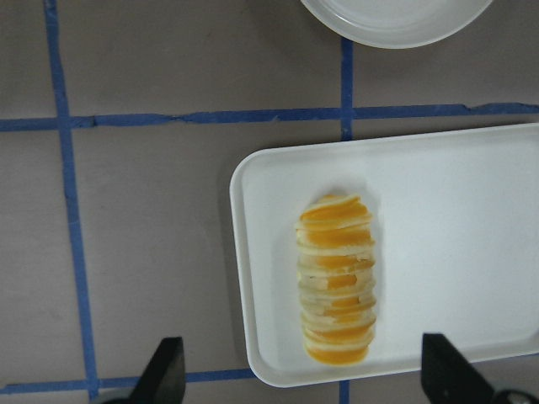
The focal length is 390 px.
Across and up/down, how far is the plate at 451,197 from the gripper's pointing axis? Right by 150 mm and up by 40 mm
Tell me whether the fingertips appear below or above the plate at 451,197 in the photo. Below
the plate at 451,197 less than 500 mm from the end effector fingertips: Yes
